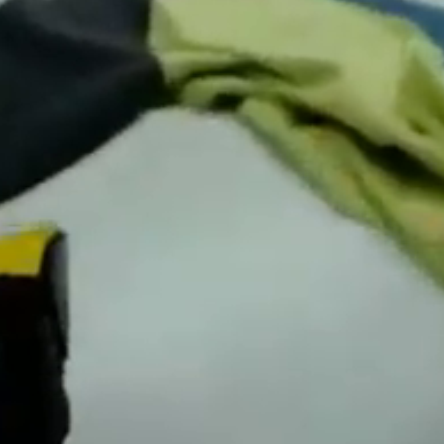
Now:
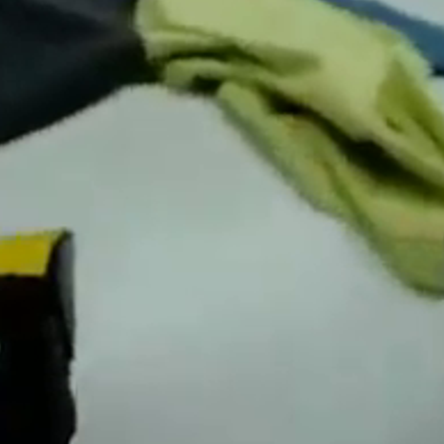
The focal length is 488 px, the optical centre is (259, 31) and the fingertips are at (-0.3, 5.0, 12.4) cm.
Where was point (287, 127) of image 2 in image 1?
[312, 138]
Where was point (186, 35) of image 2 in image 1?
[203, 53]
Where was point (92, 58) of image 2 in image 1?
[114, 86]
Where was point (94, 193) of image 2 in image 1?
[114, 217]
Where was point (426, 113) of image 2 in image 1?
out of view
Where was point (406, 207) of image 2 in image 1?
[435, 208]
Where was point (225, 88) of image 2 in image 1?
[247, 104]
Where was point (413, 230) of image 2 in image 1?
[440, 232]
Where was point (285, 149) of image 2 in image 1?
[311, 161]
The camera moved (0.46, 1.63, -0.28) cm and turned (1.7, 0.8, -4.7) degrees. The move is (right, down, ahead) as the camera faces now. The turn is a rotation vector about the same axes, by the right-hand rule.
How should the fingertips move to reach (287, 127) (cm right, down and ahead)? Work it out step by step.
Match in image 1: (312, 138)
Lens distortion: small
With the camera's turn undone = (312, 138) rotated by (-1.7, -0.8, 4.7) degrees = (296, 157)
Parallax in y = 157 - 127 = 30 px
Pixels from centre = 157 - 31 = 126 px
Depth = (focal length * move down - pixels from centre * move ahead) / parallax = (488 * 1.63 - 126 * (-0.28)) / 30 = (795.44 - (-35.28)) / 30 = 830.72 / 30 = 27.7 cm
Right of the camera = (x - centre x) * depth / focal length = (287 - 259) * 27.7 / 488 = 1.6 cm
Down from the camera = (y - centre y) * depth / focal length = (127 - 31) * 27.7 / 488 = 5.4 cm
From the fingertips = (right, down, depth) - fingertips = (1.6, 5.4, 27.7) - (-0.3, 5.0, 12.4) = (1.9, 0.4, 15.3) cm
Would the fingertips close on that exact spot? no
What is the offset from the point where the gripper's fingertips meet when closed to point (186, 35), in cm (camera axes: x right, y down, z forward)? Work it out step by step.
Match in image 1: (203, 53)
Lens distortion: small
With the camera's turn undone = (203, 53) rotated by (-1.7, -0.8, 4.7) degrees = (194, 63)
Parallax in y = 63 - 35 = 28 px
Pixels from centre = 63 - 31 = 32 px
Depth = (focal length * move down - pixels from centre * move ahead) / parallax = (488 * 1.63 - 32 * (-0.28)) / 28 = (795.44 - (-8.96)) / 28 = 804.4 / 28 = 28.7 cm
Right of the camera = (x - centre x) * depth / focal length = (186 - 259) * 28.7 / 488 = -4.3 cm
Down from the camera = (y - centre y) * depth / focal length = (35 - 31) * 28.7 / 488 = 0.2 cm
From the fingertips = (right, down, depth) - fingertips = (-4.3, 0.2, 28.7) - (-0.3, 5.0, 12.4) = (-4.0, -4.8, 16.3) cm
Would the fingertips close on that exact spot? no
